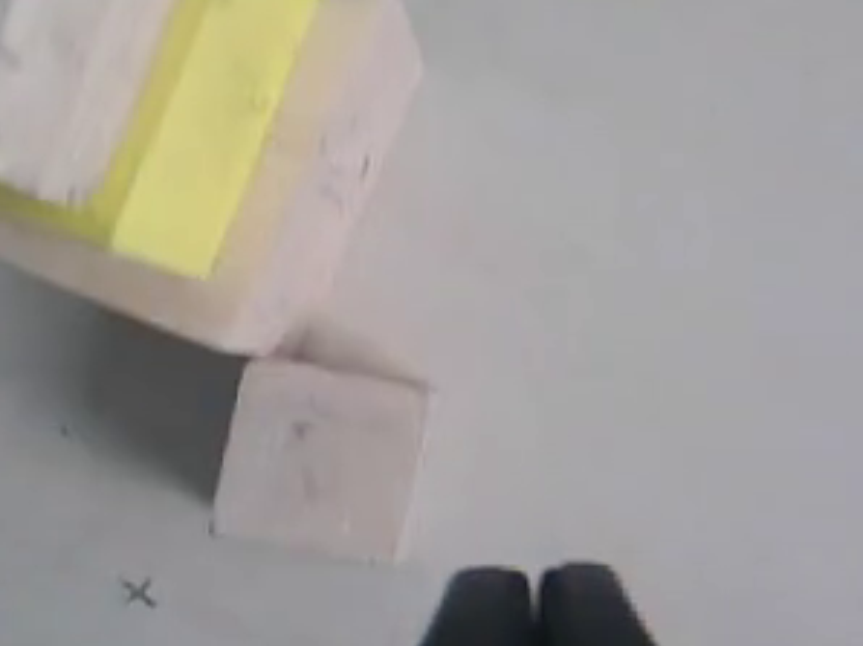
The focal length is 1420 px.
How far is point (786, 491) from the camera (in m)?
0.326
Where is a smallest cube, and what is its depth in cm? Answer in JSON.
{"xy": [320, 476], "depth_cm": 29.1}
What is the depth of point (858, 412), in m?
0.328
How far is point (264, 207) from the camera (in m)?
0.259
